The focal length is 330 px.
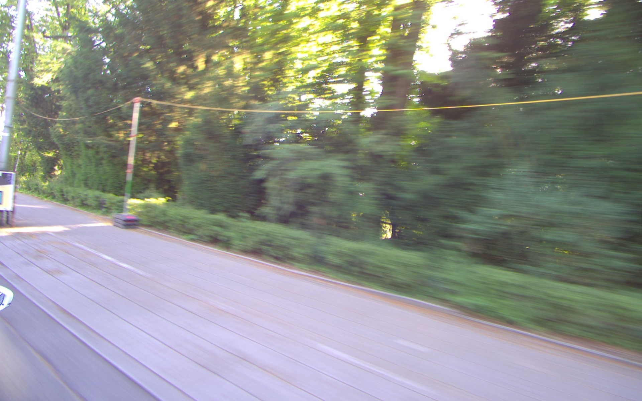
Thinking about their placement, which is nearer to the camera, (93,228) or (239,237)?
(239,237)

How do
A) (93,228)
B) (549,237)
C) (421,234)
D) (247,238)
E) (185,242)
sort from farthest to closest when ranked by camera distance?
(93,228) > (185,242) > (247,238) > (421,234) > (549,237)

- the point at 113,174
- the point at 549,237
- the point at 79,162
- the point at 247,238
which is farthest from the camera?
the point at 79,162

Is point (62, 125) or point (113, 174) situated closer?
point (113, 174)

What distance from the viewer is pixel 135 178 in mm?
12706

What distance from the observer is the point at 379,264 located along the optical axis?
17.4 ft

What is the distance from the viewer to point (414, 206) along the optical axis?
22.4 ft

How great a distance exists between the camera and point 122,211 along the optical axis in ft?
35.0

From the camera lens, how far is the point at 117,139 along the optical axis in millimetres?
11679

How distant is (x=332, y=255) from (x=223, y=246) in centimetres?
309

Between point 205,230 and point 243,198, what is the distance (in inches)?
65.0

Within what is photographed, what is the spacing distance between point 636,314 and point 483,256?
229cm

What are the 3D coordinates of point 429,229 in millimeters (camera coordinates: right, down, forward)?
(2133, 373, 6580)

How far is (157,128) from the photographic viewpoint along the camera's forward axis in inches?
455

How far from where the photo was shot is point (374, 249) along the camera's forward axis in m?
5.52

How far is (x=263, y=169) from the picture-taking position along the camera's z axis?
854 cm

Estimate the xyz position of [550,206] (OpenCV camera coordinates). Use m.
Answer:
(3.39, -0.05, 4.92)

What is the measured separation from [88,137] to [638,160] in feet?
51.8

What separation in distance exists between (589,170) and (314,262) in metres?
4.68

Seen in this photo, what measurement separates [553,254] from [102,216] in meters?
12.5

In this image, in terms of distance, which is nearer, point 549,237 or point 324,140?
point 549,237

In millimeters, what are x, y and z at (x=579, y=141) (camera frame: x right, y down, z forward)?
(3749, -953, 4801)

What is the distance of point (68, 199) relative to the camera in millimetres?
13102
